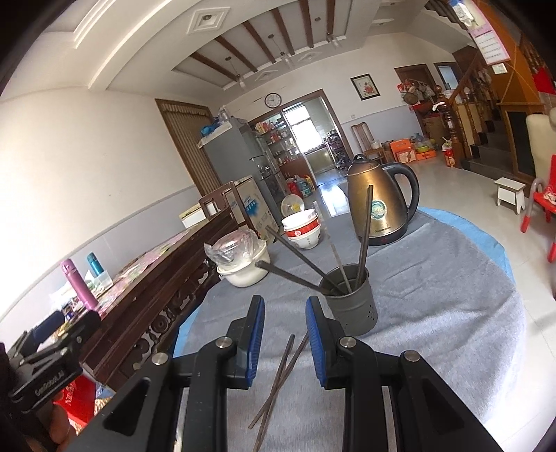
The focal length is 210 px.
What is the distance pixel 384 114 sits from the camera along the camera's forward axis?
359.9 cm

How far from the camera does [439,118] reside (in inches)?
111.64

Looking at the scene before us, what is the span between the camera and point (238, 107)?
4052mm

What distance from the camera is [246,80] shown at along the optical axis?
10.569ft

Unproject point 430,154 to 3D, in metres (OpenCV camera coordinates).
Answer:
(2.834, -1.727, 3.086)

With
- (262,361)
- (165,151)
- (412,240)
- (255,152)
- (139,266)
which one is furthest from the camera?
(255,152)

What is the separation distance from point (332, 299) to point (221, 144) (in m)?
3.127

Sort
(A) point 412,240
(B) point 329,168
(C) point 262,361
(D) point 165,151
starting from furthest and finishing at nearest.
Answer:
(B) point 329,168 → (D) point 165,151 → (A) point 412,240 → (C) point 262,361

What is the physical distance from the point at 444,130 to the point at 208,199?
4411mm

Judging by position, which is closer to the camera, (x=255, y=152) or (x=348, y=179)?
(x=348, y=179)

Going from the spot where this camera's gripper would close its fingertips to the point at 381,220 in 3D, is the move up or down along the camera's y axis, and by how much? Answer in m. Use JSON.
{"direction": "up", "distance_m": 0.099}

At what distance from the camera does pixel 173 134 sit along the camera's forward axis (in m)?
2.332

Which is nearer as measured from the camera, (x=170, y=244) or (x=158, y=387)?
(x=158, y=387)

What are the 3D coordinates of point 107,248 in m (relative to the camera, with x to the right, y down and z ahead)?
(-1.333, 0.020, 1.235)

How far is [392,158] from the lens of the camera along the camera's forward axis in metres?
3.726

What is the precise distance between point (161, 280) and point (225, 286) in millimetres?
232

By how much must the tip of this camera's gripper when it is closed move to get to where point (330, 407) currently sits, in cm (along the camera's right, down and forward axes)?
(6.6, 18.9, 10.0)

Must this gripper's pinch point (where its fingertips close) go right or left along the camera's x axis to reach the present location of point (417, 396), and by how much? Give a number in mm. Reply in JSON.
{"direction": "right", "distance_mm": 43}

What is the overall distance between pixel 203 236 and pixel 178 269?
0.733 ft

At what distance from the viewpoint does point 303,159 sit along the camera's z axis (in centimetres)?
445.6

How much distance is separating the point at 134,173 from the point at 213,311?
72.99 inches

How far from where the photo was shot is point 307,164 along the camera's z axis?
445.1 cm

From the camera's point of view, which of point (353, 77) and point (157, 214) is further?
point (353, 77)

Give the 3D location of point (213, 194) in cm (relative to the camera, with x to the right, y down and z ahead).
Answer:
(-60.2, -44.9, 177.3)

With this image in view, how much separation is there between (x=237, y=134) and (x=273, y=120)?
1994mm

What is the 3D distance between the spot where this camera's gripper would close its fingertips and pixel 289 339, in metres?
0.295

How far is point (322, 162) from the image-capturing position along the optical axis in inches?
186.93
